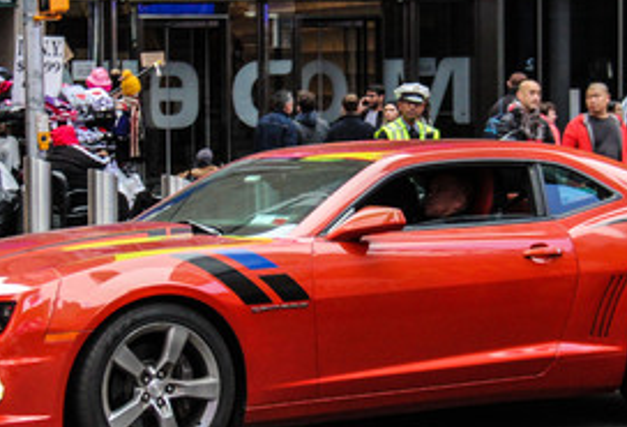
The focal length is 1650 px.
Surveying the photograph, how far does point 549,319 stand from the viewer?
809 centimetres

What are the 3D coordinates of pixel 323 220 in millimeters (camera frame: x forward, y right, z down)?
(7731, 48, 32)

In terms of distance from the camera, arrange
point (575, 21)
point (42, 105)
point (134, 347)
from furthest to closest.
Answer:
point (575, 21) > point (42, 105) > point (134, 347)

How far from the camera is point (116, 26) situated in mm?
26268

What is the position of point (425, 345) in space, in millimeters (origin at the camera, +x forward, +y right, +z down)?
(7783, 525, 617)

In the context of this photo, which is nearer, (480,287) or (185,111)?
(480,287)

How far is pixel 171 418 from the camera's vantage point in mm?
7244

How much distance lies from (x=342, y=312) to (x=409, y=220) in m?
0.80

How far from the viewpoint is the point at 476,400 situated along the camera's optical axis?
802 cm

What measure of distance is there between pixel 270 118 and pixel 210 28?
8917 millimetres

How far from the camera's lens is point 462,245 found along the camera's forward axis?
7.98 metres

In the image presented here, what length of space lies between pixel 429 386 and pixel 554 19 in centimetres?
1823

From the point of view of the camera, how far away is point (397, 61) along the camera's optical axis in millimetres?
27788

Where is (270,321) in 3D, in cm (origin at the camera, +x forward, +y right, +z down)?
(739, -19, 48)

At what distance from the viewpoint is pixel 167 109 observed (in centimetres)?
2675

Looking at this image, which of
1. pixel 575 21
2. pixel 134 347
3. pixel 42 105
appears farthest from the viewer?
pixel 575 21

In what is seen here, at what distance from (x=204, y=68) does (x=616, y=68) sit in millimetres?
6881

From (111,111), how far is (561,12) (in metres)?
8.48

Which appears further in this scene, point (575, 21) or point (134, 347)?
point (575, 21)

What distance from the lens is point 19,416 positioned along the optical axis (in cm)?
693

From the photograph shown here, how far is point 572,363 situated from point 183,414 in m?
2.04

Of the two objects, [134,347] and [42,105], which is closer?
[134,347]

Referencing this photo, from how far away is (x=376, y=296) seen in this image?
25.1 ft
